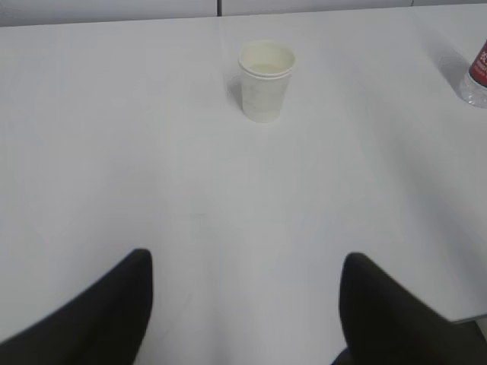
Quick one: is the cup under 4 cm wide? Format: JSON
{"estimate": false}

Compute the real length of the cup. (in centimeters) Format: JSON
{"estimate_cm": 10.1}

